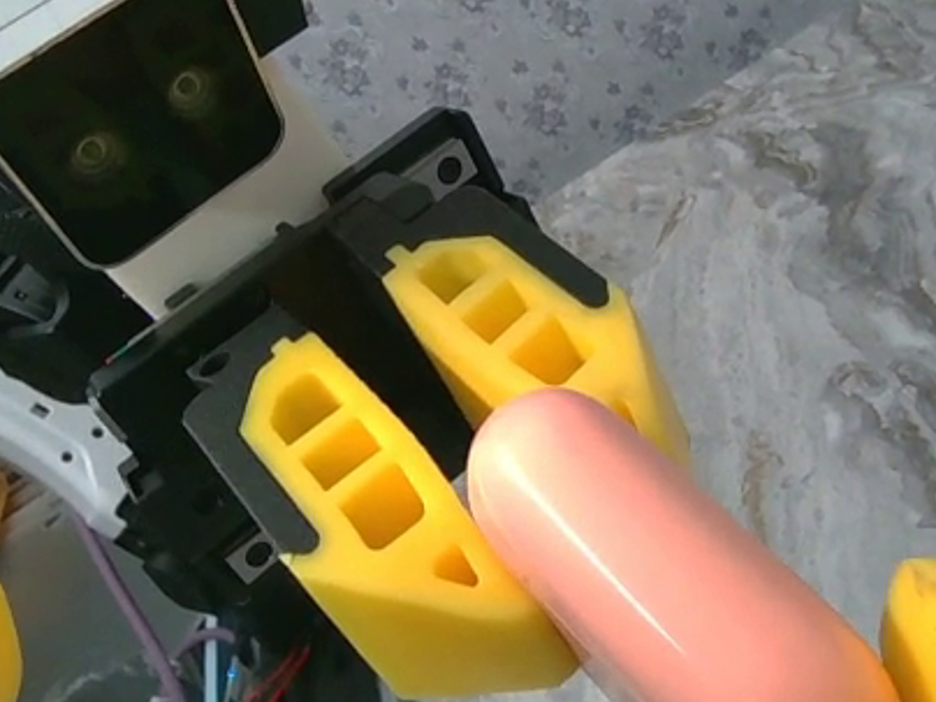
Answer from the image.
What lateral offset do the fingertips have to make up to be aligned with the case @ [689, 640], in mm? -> 22 mm to the right
